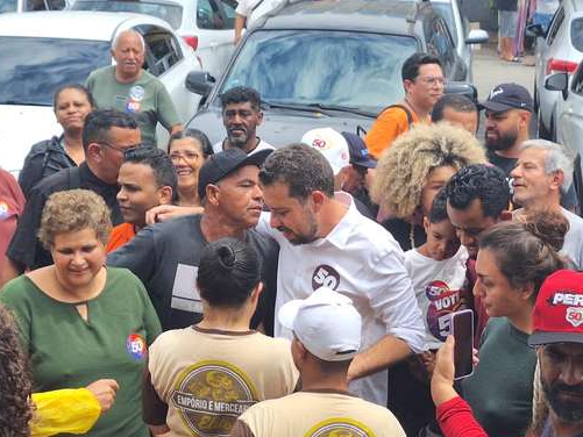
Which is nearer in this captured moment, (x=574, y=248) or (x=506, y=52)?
(x=574, y=248)

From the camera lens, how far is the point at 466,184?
14.8 feet

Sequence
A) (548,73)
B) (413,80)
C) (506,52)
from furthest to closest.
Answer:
(506,52) → (548,73) → (413,80)

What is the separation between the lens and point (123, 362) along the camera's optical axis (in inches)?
174

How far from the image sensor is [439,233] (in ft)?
15.8

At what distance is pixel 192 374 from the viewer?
3.83 m

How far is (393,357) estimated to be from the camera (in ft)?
14.9

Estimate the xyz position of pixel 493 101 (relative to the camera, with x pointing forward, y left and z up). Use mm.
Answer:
(6582, -1133, 654)

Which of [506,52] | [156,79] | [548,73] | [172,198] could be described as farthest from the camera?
[506,52]

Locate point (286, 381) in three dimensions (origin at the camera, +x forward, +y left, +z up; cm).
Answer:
(384, 2, -53)

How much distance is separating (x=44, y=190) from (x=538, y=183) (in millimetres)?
2369

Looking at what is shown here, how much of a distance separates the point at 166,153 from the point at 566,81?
6.41 m

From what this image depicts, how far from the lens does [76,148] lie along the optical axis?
738 centimetres

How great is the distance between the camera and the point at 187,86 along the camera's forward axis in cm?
1028

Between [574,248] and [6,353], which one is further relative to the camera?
[574,248]

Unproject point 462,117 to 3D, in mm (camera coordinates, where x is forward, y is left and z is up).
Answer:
(6943, -1009, 594)

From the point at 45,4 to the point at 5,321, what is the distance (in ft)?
48.4

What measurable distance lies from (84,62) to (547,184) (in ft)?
21.9

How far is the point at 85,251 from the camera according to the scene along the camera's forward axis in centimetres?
442

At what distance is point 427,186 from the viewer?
521cm

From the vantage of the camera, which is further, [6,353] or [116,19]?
[116,19]

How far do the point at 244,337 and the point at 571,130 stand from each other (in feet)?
23.5

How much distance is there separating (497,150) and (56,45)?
585 centimetres
